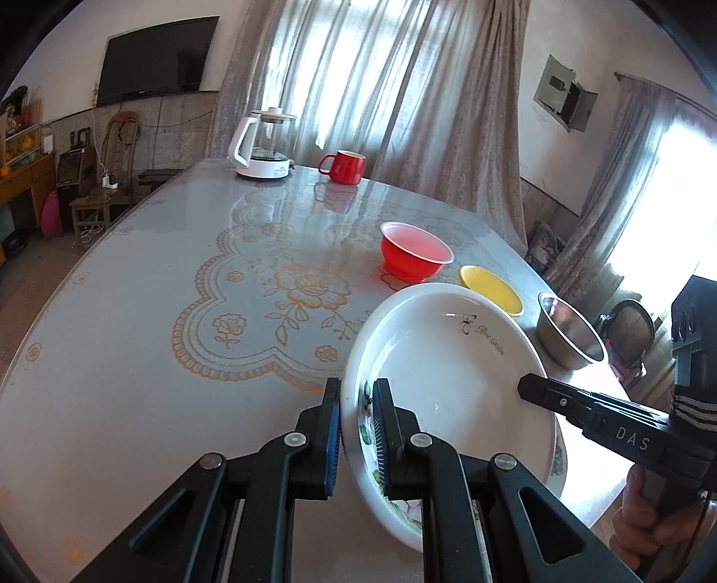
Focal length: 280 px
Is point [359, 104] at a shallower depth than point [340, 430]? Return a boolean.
False
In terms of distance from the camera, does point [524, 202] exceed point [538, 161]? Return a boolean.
True
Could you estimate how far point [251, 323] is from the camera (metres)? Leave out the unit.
0.25
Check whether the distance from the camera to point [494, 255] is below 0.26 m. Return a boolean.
False
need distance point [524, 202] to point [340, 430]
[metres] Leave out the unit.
2.88
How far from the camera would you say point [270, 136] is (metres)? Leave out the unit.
1.48
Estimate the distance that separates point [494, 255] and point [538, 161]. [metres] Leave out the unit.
2.25
